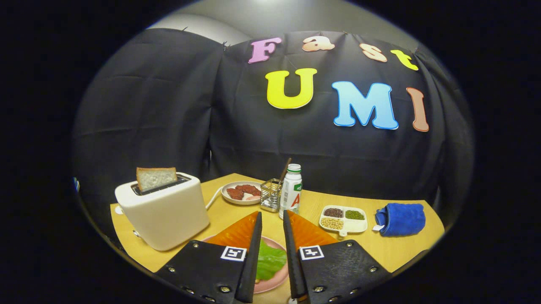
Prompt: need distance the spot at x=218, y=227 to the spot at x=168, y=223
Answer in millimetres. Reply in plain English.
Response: The distance of the spot at x=218, y=227 from the spot at x=168, y=223 is about 167 millimetres.

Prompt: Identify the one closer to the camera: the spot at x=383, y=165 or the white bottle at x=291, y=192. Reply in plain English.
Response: Of the spot at x=383, y=165 and the white bottle at x=291, y=192, the camera is closer to the white bottle at x=291, y=192.

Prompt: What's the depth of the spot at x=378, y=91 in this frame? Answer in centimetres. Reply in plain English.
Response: Relative to the camera, the spot at x=378, y=91 sits at a depth of 48.0 centimetres.

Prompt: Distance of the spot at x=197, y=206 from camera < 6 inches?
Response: No

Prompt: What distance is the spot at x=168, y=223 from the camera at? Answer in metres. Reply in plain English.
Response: Seen from the camera, the spot at x=168, y=223 lies at a depth of 0.178 metres.

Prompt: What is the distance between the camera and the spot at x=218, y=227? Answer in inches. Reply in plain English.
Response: The range from the camera to the spot at x=218, y=227 is 12.5 inches.

